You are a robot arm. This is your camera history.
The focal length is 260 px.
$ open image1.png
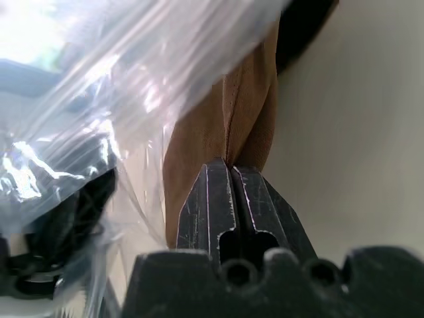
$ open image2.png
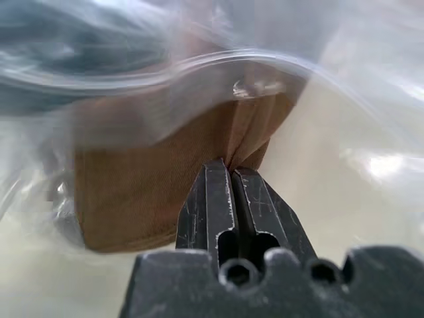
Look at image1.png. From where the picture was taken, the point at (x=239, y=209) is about 71 millimetres away.
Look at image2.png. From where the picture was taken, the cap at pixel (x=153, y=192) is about 118 millimetres away.
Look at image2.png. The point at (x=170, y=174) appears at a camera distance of 116 millimetres.
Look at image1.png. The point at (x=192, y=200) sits 72 millimetres from the camera.
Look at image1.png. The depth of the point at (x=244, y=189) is 73 millimetres.
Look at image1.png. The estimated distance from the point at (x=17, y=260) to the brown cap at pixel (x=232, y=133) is 121 millimetres.
